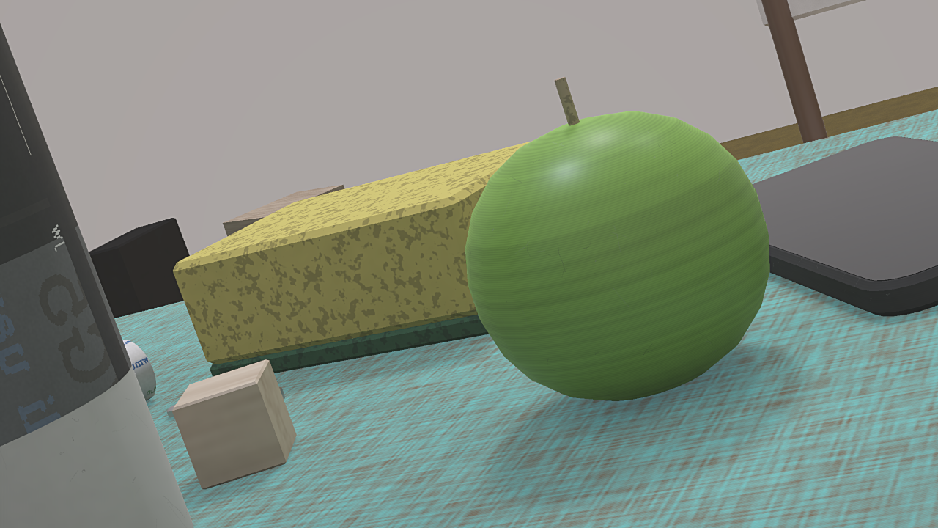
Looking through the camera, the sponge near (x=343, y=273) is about 46.5 cm away.
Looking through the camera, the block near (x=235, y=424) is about 38.5 cm away.
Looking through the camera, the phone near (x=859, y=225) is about 39.4 cm away.
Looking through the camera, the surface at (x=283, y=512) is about 35.0 cm away.
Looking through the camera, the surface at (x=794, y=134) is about 478.1 cm away.
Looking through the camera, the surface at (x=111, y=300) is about 306.8 cm away.
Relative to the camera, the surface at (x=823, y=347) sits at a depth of 33.7 cm.
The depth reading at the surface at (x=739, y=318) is 32.8 cm.
